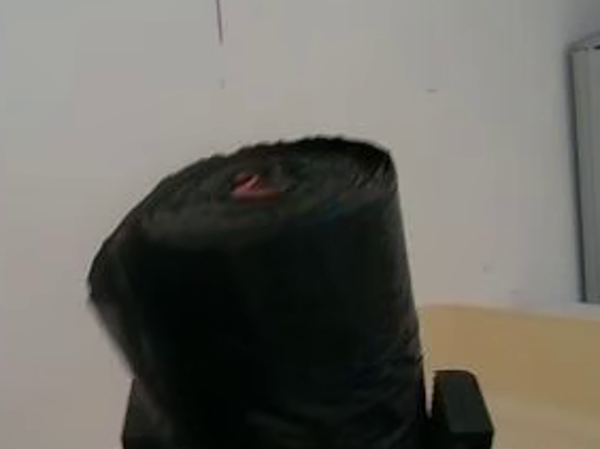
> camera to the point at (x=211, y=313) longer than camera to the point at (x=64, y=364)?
Nope
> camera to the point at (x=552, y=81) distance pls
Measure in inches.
29.8 inches
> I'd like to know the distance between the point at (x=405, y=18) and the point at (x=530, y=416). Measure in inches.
11.9 inches
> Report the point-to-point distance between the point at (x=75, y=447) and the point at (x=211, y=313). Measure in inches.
13.2 inches
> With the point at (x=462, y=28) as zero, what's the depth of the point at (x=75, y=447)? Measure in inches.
-7.6 inches
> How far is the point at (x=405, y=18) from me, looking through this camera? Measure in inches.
22.8 inches
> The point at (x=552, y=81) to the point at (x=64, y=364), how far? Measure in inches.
20.3 inches
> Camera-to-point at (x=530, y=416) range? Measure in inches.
24.6 inches
